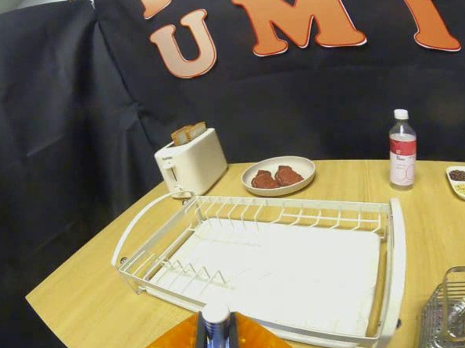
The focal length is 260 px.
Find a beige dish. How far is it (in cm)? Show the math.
Position in the image: (306, 168)
Endpoints: (241, 182), (315, 171)
Size in pixels = sqrt((315 - 241)^2 + (182 - 171)^2) = 75 px
True size ≈ 19.6 cm
Distance = focal length * true size / size in pixels = 260 * 19.6 / 75 = 67.9 cm
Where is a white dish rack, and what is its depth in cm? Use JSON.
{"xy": [394, 264], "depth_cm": 18.5}
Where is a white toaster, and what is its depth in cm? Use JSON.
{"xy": [191, 161], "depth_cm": 63.4}
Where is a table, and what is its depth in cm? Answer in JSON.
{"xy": [83, 303], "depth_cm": 43.1}
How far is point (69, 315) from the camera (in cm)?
40.4
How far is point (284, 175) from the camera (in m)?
0.626
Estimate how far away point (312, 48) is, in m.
0.542
